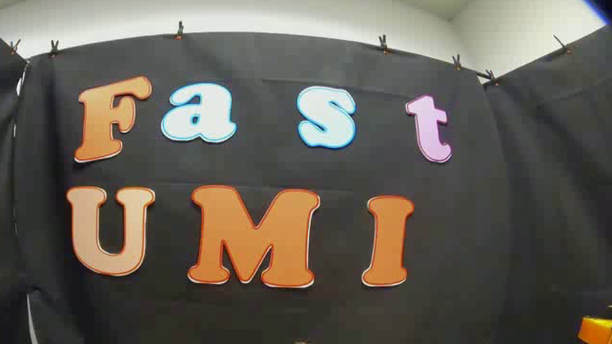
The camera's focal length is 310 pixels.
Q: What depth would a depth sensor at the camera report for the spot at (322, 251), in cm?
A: About 84.8 centimeters.
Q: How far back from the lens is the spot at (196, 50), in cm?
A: About 97.7 centimeters.
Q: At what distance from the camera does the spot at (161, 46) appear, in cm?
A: About 96.5 centimeters.
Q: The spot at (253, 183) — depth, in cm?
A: About 87.3 centimeters.
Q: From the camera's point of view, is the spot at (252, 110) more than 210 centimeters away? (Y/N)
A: N.
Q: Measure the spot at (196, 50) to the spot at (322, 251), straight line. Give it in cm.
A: About 87.8 centimeters.
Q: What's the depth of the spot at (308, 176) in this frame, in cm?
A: About 90.0 centimeters.
